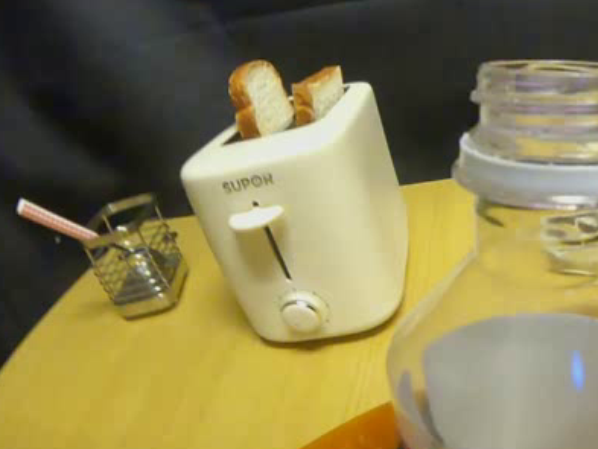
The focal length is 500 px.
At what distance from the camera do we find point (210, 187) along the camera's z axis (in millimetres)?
299

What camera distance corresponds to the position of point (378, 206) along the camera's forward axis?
33.8 centimetres

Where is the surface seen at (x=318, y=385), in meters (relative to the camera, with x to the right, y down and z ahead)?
(0.004, 0.116, 0.312)

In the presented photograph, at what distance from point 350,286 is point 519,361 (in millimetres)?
247

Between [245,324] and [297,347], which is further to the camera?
[245,324]

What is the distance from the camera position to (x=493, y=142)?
75mm

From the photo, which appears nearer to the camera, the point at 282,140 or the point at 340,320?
the point at 282,140

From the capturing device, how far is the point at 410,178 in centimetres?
67.3

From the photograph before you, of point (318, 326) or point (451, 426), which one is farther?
point (318, 326)

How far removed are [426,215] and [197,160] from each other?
0.871 ft

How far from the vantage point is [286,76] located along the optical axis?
64.0 centimetres

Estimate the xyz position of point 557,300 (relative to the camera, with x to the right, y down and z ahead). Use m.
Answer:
(0.042, 0.015, 0.075)

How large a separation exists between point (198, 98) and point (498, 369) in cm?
66.2

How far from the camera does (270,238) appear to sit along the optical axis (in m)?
0.300

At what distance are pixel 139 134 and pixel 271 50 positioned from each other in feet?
0.795

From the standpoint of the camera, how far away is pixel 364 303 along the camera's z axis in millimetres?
327

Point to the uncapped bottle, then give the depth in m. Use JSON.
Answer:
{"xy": [548, 350], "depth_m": 0.072}

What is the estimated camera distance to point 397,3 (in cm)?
57.0
